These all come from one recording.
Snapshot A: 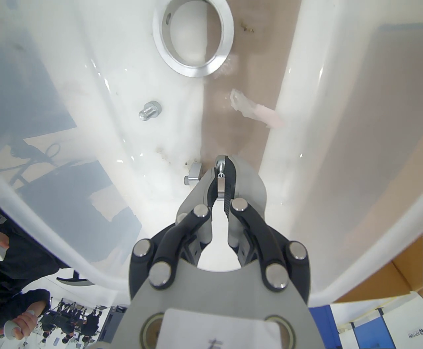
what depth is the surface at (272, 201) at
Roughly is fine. 0.19 meters.
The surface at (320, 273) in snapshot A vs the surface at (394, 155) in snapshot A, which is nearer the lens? The surface at (394, 155) in snapshot A.
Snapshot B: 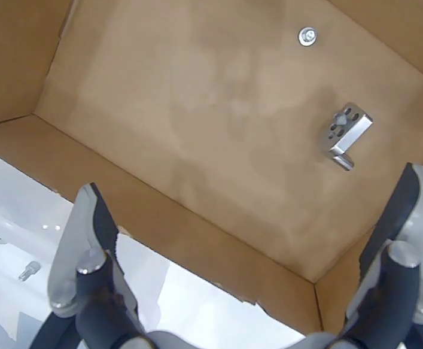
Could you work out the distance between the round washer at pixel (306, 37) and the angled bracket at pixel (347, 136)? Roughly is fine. 0.08 meters.
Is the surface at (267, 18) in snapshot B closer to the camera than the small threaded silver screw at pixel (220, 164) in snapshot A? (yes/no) No.
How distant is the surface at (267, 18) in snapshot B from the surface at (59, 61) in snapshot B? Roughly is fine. 0.17 meters.
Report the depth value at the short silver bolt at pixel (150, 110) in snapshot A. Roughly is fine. 0.12 meters.
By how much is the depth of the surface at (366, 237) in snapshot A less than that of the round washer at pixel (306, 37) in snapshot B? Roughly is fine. 0.11 meters.
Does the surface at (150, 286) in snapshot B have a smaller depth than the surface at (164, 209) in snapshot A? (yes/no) No.
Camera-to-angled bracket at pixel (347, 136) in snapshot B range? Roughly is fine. 0.20 meters.
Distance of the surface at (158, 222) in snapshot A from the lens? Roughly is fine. 0.23 meters.
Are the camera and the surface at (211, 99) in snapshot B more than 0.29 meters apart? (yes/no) No.
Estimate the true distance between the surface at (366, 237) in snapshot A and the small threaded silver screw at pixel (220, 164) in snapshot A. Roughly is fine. 0.10 meters.
